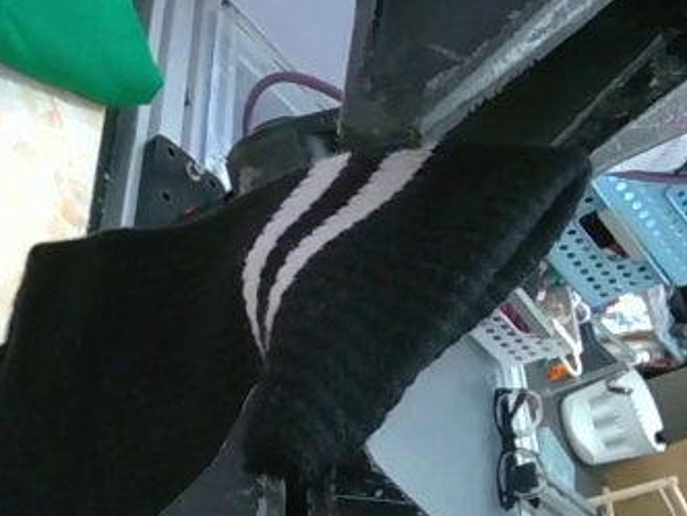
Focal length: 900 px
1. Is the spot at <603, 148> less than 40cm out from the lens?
Yes.
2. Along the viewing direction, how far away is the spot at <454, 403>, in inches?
32.6in.
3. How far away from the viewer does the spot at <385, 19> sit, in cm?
14.0cm.
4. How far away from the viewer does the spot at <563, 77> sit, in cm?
16.0cm.
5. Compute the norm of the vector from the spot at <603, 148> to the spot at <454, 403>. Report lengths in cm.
69.5cm.
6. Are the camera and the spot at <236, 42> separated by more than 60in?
No.
